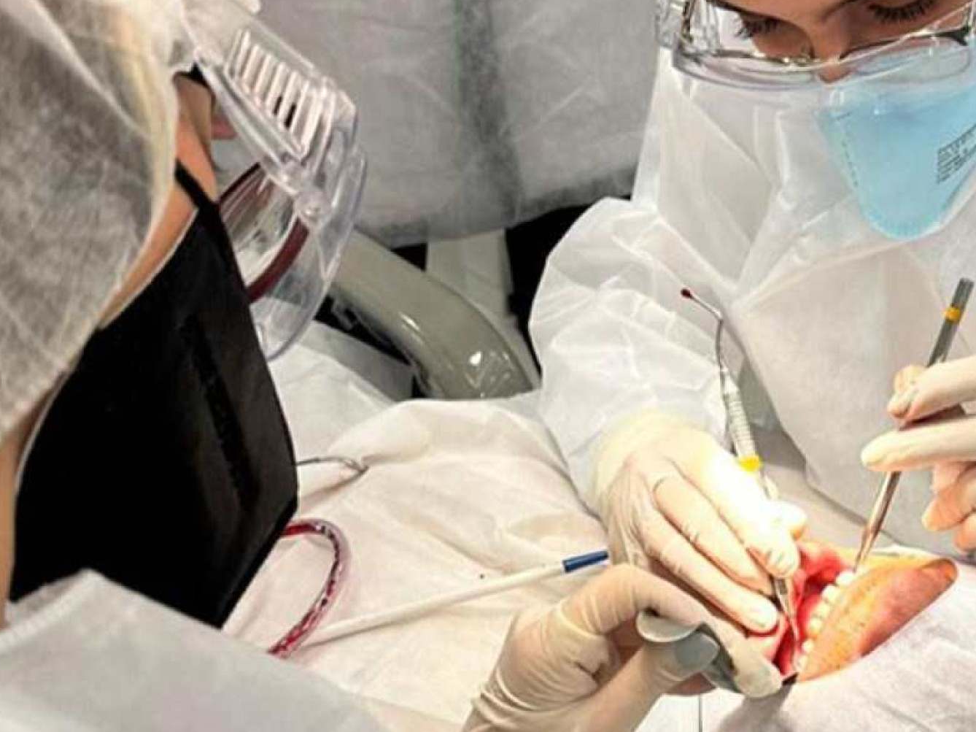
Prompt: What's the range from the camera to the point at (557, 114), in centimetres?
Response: 119.9 centimetres

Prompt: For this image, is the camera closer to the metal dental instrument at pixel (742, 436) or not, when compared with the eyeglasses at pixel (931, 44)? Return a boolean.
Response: false

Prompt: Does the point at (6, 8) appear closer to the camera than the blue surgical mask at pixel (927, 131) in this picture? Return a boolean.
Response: true

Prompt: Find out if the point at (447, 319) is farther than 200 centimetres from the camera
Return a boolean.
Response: false

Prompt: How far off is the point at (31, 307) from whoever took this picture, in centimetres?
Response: 57.5 centimetres

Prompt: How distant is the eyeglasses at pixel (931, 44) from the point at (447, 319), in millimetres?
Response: 357 millimetres

